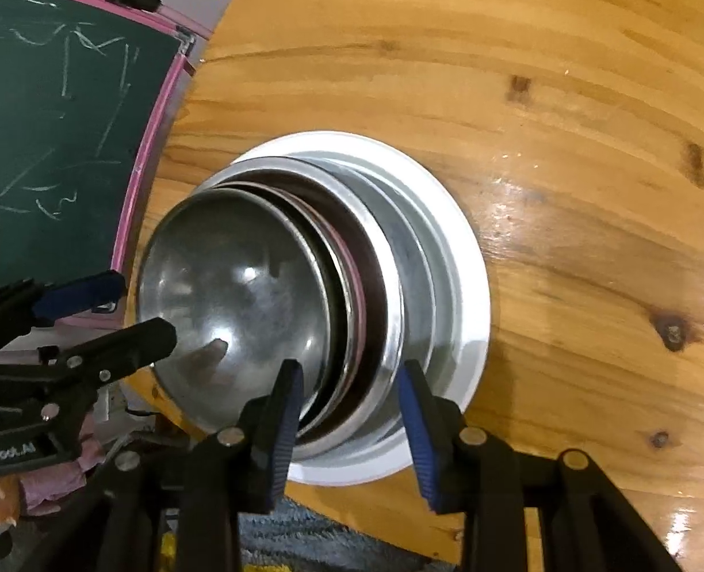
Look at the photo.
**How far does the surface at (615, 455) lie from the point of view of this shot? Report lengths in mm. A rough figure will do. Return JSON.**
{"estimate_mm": 156}

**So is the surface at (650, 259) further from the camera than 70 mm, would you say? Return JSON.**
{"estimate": true}

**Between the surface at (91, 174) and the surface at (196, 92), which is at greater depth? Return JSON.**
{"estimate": "surface at (91, 174)"}

